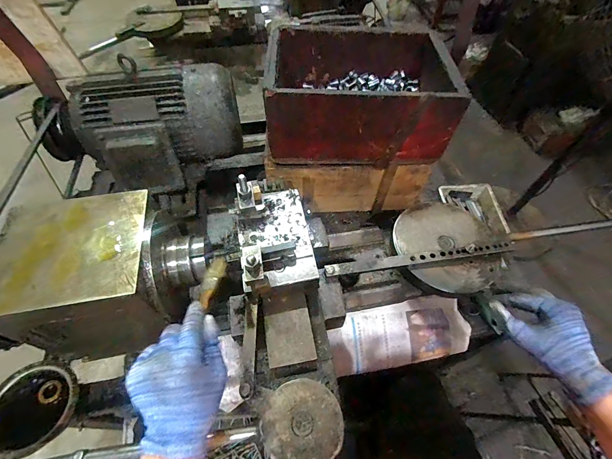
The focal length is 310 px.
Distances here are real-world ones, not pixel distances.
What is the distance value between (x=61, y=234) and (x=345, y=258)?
0.435 metres

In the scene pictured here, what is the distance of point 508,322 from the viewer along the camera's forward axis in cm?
37.9

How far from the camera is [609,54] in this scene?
53.90 inches

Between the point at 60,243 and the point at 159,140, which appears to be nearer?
the point at 60,243

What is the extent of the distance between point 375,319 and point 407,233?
17.4 cm

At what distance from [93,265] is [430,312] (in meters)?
0.565

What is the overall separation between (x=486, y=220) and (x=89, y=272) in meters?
0.800

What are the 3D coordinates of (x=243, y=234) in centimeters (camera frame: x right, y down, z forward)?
(-10.2, 0.8, 50.4)

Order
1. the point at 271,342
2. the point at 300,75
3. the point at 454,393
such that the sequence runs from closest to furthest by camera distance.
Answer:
the point at 271,342 < the point at 300,75 < the point at 454,393

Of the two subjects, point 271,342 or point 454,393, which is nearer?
point 271,342

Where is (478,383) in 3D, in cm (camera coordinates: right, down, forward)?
(70.3, 62.7, 126.5)

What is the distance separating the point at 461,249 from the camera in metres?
0.538

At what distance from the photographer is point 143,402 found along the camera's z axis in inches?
11.18

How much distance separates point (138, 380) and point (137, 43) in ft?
4.311

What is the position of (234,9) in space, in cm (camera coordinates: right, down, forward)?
(-22.2, -68.5, 96.8)

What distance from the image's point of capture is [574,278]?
61.25 inches

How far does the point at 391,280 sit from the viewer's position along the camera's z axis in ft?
1.839

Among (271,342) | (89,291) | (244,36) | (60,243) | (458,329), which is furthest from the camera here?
(244,36)

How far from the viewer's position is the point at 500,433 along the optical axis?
3.760 ft

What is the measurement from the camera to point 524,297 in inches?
15.72

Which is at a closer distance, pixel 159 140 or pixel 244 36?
pixel 159 140

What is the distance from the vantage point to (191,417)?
0.279 m

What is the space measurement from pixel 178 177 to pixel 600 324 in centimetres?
194.8
